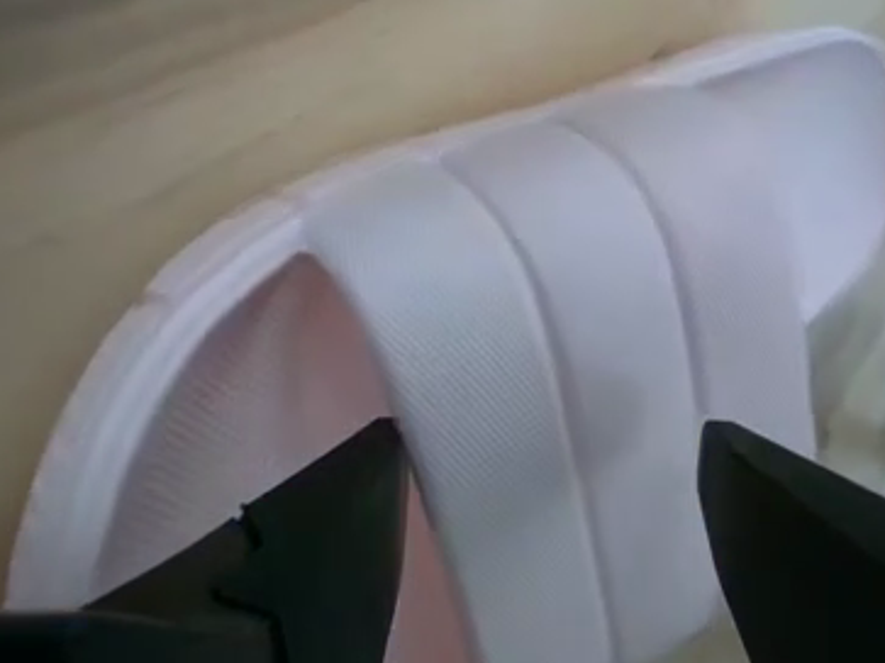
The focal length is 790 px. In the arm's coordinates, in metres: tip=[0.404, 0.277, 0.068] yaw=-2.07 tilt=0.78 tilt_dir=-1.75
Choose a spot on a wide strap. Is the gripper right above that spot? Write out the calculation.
Wide strap: pixel (549, 332)
Spot straight below the gripper: (536, 446)
Gap right in the image ~ 0.002 m
Gap up in the image ~ 0.016 m
Image right, in the arm's axes = (cos(yaw), sin(yaw)) = (cos(-2.07), sin(-2.07)) = (-0.479, -0.878)
Image up, in the arm's axes = (-sin(yaw), cos(yaw)) = (0.878, -0.479)
Move = gap right * image right + gap up * image up = 0.002 * (-0.479, -0.878) + 0.016 * (0.878, -0.479) = (0.013, -0.009) m
Target = tip + move = (0.404, 0.277) + (0.013, -0.009) = (0.417, 0.268) m
Distance to move = sqrt(0.013**2 + (-0.009)**2) = 0.016 m
Lined up (within 0.02 m)? 0.016 < 0.02, so yes
